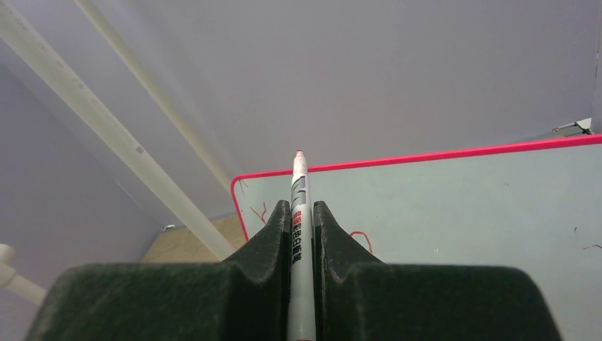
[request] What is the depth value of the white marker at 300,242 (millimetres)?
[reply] 100 millimeters
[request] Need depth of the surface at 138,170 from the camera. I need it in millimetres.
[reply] 342 millimeters
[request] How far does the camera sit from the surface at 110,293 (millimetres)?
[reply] 32 millimeters
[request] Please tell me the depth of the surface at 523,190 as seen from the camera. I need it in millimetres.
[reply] 233 millimeters
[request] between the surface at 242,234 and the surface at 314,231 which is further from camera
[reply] The surface at 242,234
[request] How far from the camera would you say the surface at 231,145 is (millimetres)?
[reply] 796 millimeters
